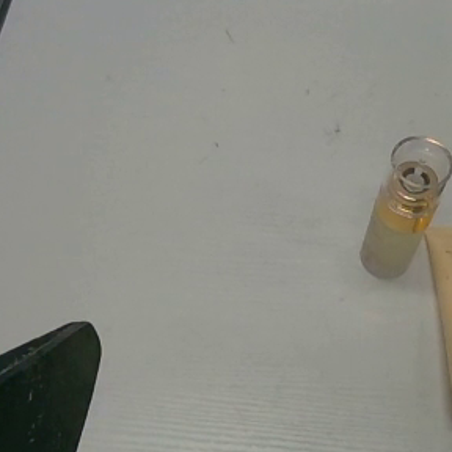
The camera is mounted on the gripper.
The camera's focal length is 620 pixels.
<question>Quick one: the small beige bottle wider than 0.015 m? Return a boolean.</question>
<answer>true</answer>
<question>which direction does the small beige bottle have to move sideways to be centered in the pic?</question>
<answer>left</answer>
